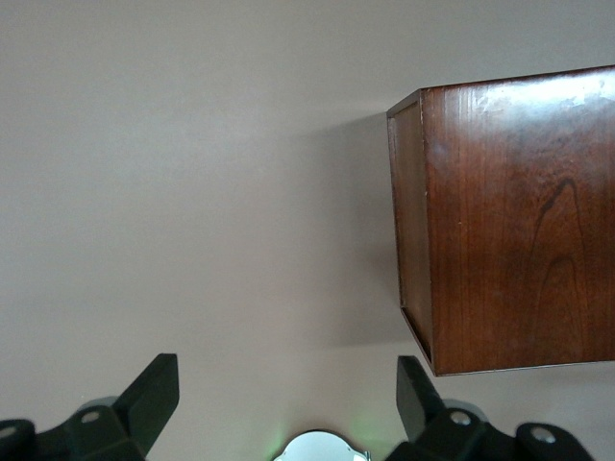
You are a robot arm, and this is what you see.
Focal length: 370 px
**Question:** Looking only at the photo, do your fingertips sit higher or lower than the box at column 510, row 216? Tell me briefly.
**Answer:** In the photo, the fingertips appear lower than the box at column 510, row 216.

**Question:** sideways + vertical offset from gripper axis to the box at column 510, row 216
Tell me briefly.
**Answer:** Jog 0.237 metres to the right and 0.060 metres up.

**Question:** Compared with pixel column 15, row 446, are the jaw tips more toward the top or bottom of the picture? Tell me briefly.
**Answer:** The jaw tips are closer to the top edge than pixel column 15, row 446.

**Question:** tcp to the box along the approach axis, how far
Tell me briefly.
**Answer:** 0.262 metres in the pointing direction.

